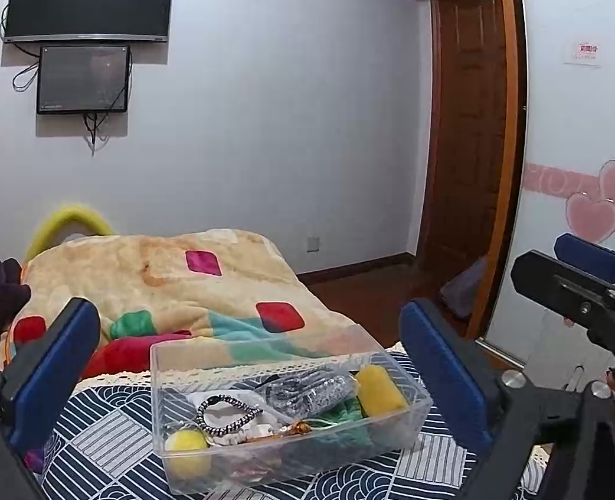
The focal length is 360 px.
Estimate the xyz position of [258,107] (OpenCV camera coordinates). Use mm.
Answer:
(-227, -683, 1638)

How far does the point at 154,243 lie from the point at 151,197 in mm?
737

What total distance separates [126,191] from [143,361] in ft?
3.726

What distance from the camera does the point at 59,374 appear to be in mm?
76

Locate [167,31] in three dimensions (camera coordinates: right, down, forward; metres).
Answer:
(-0.563, -0.904, 1.232)

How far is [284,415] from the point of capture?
302 mm

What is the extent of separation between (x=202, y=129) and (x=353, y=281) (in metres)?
1.294

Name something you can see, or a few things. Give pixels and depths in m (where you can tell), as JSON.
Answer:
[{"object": "yellow roll", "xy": [379, 389], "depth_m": 0.336}, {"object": "bead bracelet", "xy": [229, 411]}, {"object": "clear box", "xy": [288, 414]}, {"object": "blanket", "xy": [179, 282], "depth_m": 0.760}, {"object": "yellow ball", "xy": [189, 445]}]

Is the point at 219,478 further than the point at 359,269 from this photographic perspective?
No

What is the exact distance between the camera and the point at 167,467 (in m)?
0.235

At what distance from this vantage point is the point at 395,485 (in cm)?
29.4

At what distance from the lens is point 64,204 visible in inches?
50.49

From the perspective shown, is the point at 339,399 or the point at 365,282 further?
the point at 365,282

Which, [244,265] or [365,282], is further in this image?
[365,282]

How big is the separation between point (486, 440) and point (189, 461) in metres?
0.245

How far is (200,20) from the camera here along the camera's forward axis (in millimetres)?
1341

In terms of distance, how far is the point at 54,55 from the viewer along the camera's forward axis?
100.0 centimetres

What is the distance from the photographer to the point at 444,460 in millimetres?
322
